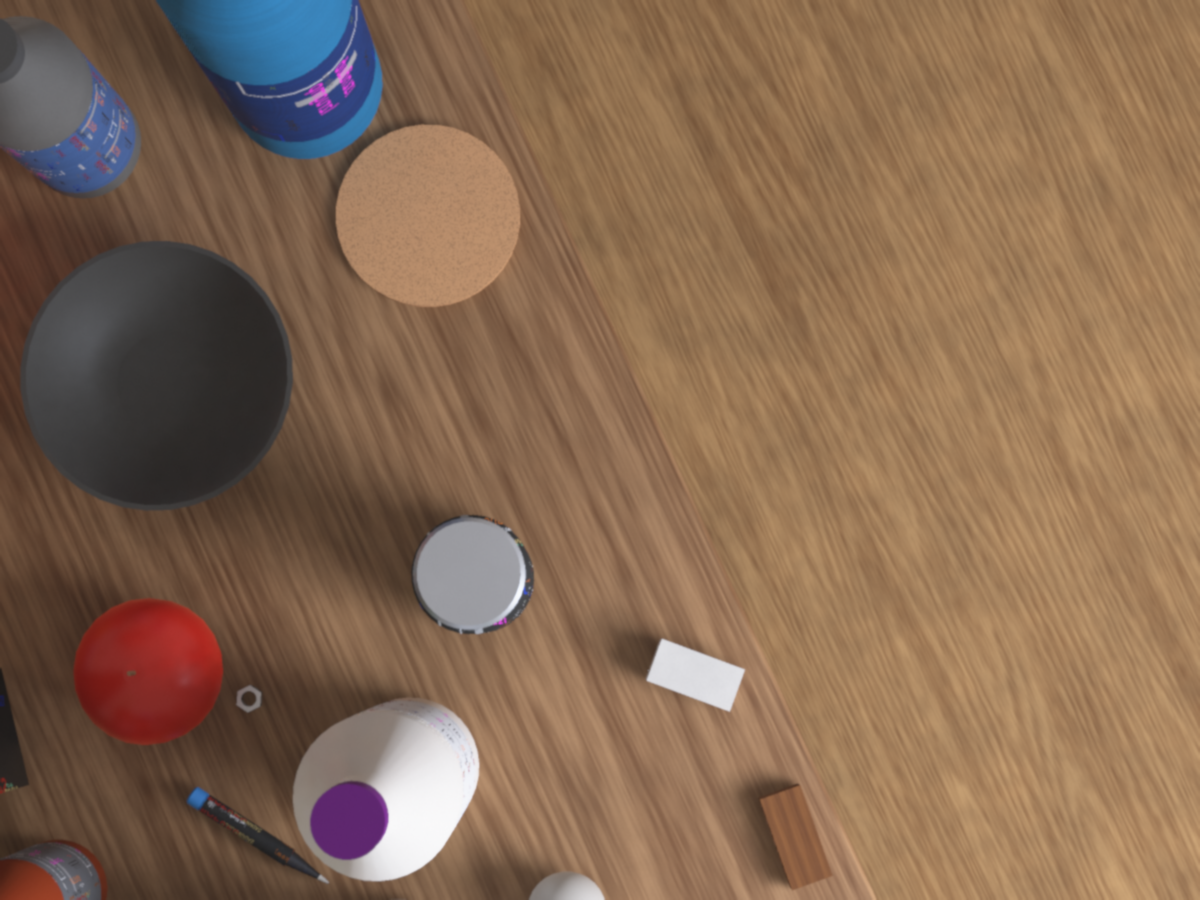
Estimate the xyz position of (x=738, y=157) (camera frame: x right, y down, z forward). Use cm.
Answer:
(12.9, -27.2, 184.3)

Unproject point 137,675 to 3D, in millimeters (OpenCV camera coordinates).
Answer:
(-238, 116, 1023)

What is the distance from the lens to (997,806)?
179.4 centimetres

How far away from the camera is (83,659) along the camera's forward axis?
3.393 ft

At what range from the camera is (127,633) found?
1.029 meters

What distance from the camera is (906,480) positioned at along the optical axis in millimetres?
1819

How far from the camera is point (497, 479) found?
1106mm

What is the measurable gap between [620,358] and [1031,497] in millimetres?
810

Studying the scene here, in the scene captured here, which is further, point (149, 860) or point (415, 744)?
point (149, 860)

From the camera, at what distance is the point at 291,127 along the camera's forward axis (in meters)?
1.049

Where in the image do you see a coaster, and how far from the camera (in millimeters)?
[428, 215], 1114 millimeters

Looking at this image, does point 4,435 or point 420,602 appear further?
point 4,435

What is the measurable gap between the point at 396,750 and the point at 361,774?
4.2 cm

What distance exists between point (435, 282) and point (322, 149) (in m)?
0.097

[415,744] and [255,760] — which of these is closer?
[415,744]

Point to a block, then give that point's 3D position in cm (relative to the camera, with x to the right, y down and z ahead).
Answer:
(695,674), at (5.2, 12.2, 107.8)

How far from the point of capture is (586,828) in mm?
1090

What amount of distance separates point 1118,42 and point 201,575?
3.707 ft

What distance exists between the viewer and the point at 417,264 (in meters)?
1.111
